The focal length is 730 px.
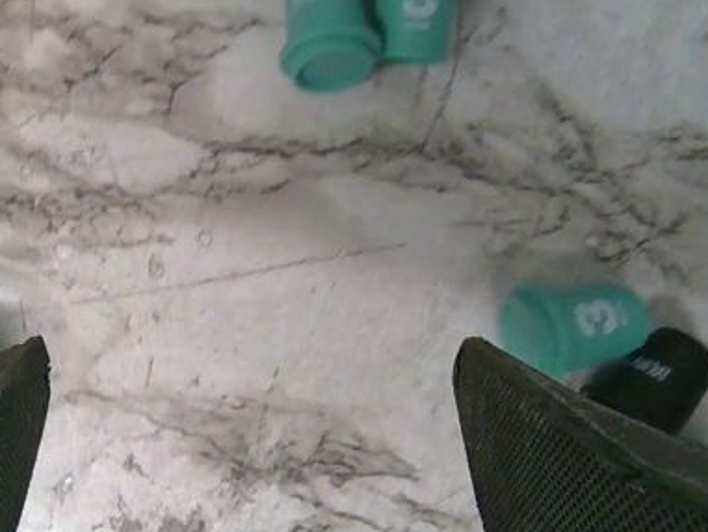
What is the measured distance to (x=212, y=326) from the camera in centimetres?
27.3

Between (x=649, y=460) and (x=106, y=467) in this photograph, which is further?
(x=106, y=467)

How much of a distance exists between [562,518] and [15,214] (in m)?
0.237

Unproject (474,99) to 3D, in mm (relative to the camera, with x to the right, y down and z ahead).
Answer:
(45, -63, 286)

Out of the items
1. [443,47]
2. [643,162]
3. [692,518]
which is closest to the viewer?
[692,518]

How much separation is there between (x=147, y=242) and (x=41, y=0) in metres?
0.105

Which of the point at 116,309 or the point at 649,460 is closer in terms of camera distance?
the point at 649,460

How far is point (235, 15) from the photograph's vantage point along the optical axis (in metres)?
0.280

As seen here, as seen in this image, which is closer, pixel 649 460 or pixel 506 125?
pixel 649 460

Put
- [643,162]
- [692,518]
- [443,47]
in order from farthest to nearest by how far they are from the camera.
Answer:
[643,162] > [443,47] > [692,518]

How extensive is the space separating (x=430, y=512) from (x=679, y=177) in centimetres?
15.7

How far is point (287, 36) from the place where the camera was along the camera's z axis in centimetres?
25.9

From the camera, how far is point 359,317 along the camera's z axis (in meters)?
0.278

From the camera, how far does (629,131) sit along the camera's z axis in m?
0.291

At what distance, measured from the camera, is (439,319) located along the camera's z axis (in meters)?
0.281

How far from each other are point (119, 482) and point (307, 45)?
0.573 ft

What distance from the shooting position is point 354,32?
0.251 metres

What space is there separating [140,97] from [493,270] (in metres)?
0.150

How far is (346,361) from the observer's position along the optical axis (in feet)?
0.909

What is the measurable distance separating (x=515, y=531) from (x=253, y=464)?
6.68 inches

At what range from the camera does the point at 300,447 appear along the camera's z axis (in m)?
0.274

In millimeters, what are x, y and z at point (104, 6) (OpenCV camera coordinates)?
(-97, -102, 276)

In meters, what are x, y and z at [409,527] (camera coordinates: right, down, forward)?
(0.020, 0.098, 0.276)
